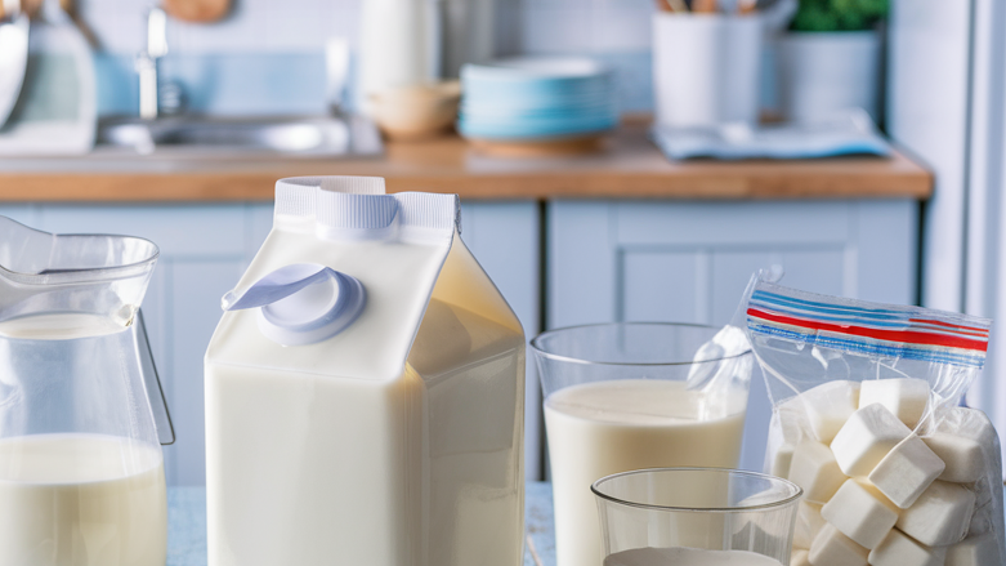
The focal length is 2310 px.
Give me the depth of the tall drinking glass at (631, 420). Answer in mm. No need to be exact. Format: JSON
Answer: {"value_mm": 1103}
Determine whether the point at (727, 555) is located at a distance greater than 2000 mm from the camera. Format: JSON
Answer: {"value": false}
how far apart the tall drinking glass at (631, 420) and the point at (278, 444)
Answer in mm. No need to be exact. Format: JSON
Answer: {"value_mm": 203}
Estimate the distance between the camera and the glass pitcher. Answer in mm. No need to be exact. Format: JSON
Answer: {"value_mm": 1066}
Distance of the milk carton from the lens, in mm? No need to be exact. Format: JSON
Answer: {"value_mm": 968}
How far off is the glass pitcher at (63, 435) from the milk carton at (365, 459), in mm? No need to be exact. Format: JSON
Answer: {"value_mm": 170}
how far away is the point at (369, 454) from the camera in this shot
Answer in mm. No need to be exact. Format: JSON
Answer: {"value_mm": 967}
